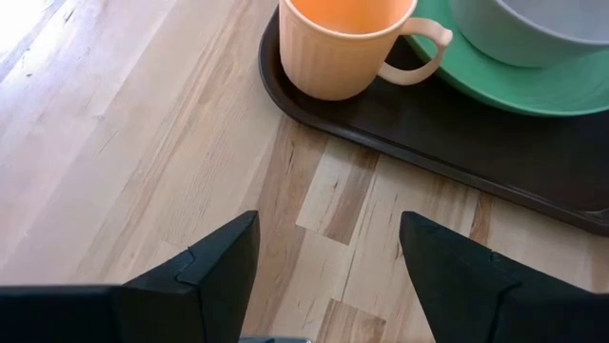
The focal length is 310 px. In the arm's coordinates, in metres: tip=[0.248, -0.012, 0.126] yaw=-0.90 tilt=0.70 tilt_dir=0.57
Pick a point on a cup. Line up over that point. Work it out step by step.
Cup: at (339, 33)
Where the gripper would land: (306, 258)
Gap right in the picture ~ 0.011 m
Gap up in the picture ~ 0.117 m
Picture right, in the arm's axes = (cos(yaw), sin(yaw)) = (cos(-0.90), sin(-0.90)) = (0.622, -0.783)
Picture up, in the arm's axes = (-sin(yaw), cos(yaw)) = (0.783, 0.622)
Move = gap right * picture right + gap up * picture up = 0.011 * (0.622, -0.783) + 0.117 * (0.783, 0.622) = (0.098, 0.064) m
Goal = tip + move = (0.248, -0.012) + (0.098, 0.064) = (0.346, 0.052) m
Length of the move = sqrt(0.098**2 + 0.064**2) = 0.117 m
Already lined up (within 0.02 m)? 0.117 >= 0.02, so no
